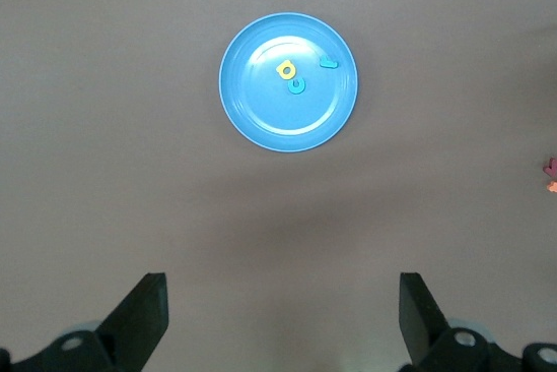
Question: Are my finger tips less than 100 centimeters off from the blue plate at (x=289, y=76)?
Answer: yes

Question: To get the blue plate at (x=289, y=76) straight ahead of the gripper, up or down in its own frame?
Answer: up

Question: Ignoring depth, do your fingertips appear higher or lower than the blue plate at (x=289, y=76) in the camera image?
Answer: lower

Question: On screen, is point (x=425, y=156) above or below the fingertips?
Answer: above

